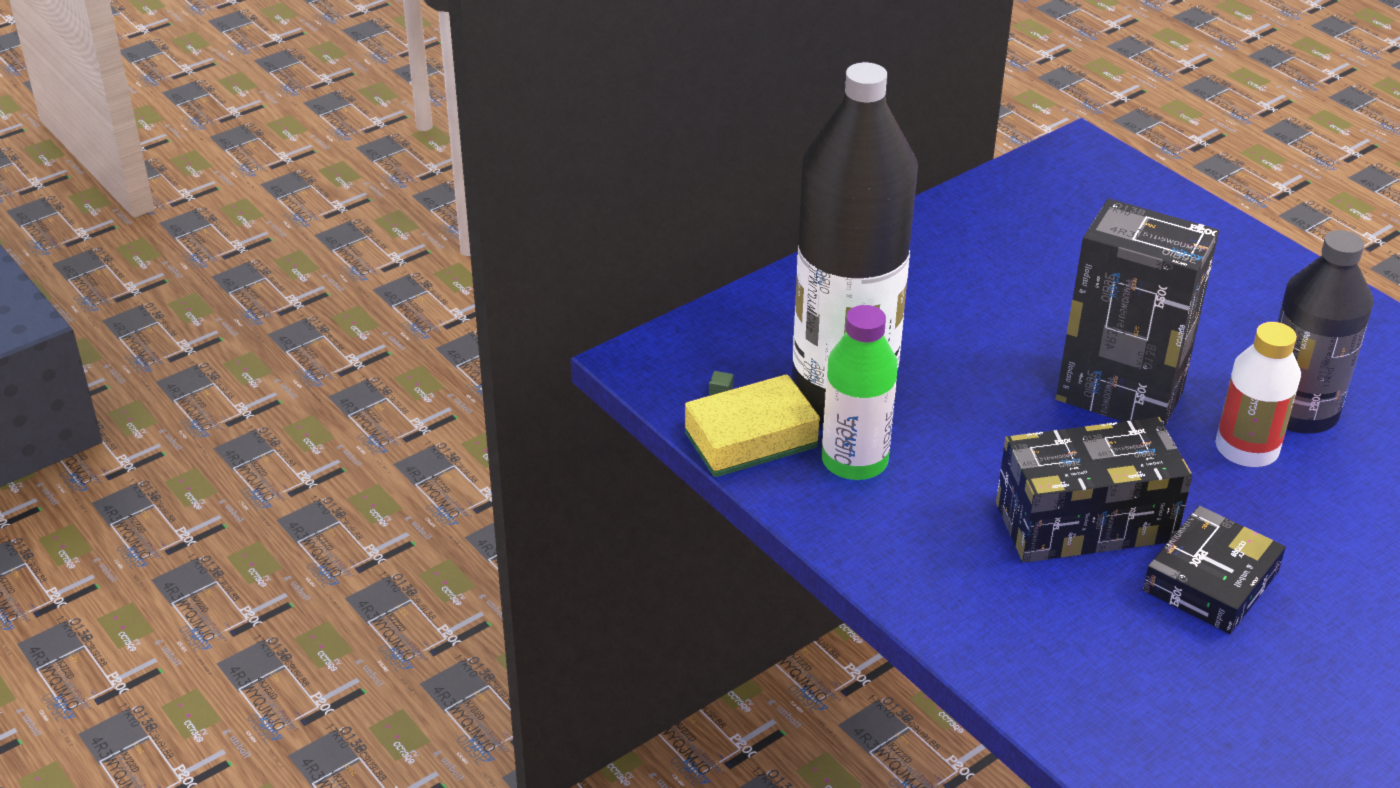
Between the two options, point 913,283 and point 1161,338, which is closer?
point 1161,338

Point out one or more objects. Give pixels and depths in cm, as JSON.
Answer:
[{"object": "block", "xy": [720, 383], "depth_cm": 159.1}, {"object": "bottle", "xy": [852, 227], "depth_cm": 144.2}]

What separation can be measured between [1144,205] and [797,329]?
461mm

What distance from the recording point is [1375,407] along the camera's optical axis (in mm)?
1598

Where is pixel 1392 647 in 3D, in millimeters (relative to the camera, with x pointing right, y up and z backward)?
(506, -185, -1393)

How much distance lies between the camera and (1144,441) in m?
1.46

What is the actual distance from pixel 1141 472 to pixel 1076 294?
173 mm

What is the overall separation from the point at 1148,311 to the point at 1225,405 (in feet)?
0.35

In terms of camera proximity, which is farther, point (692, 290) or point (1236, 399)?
point (692, 290)

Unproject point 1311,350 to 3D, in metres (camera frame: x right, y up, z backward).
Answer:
(0.488, 0.035, -1.519)

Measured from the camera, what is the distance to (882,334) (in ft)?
4.77

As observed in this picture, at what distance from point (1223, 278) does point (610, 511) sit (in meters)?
0.67

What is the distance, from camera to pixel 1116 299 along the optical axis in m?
1.51

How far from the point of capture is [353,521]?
8.392ft

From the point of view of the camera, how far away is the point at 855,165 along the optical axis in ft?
4.65

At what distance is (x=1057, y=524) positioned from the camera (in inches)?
56.49

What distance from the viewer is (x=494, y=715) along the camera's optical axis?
230.4 cm

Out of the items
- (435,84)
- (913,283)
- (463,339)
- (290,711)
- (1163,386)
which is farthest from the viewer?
(435,84)
